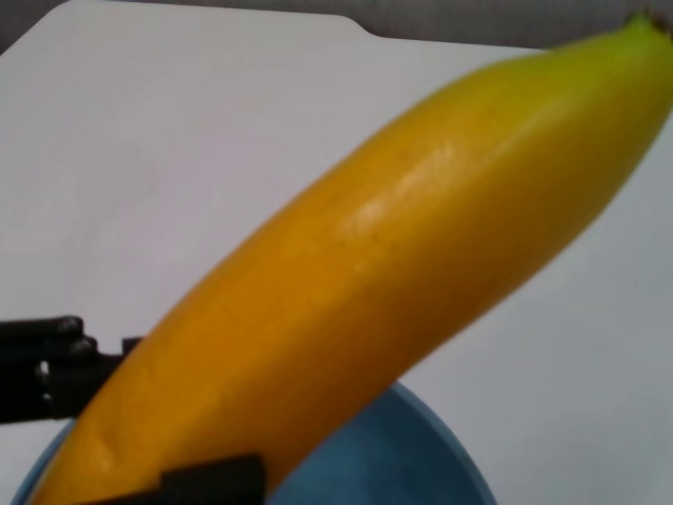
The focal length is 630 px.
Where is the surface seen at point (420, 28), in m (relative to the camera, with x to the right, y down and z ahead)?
(0.060, -0.176, 0.499)

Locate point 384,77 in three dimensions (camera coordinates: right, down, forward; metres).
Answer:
(0.029, -0.124, 0.448)

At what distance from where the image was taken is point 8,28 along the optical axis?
2.028 ft

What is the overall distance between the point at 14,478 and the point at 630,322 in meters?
0.29

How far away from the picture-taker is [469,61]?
1.453 ft

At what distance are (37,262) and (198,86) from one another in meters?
0.17

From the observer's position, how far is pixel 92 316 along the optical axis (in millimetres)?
344

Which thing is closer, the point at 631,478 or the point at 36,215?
the point at 631,478

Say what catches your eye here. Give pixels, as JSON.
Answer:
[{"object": "banana", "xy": [378, 275]}]

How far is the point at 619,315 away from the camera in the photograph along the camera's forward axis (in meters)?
0.31

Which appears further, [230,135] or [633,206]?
[230,135]

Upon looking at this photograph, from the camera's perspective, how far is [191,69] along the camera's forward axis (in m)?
0.48

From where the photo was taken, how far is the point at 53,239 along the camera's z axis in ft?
1.26

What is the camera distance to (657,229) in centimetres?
33.7

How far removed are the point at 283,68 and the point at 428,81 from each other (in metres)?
0.11

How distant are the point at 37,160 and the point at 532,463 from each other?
0.36m

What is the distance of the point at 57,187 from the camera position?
41.2cm

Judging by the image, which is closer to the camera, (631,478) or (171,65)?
(631,478)
